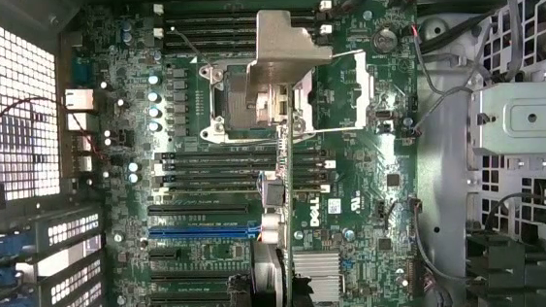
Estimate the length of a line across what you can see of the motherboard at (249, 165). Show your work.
True size: about 28.5 cm
Endpoints: (99, 169), (415, 161)
Size in the image = sqrt((415 - 99)^2 + (169 - 161)^2) = 316 px
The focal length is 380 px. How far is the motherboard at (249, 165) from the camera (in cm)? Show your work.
Distance = focal length * true size / size in the image = 380 * 28.5 / 316 = 34.3 cm
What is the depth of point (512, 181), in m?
0.308
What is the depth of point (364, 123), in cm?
29.2
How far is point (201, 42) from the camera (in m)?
0.340
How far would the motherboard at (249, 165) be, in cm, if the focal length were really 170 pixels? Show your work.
Distance = focal length * true size / size in the image = 170 * 28.5 / 316 = 15.3 cm
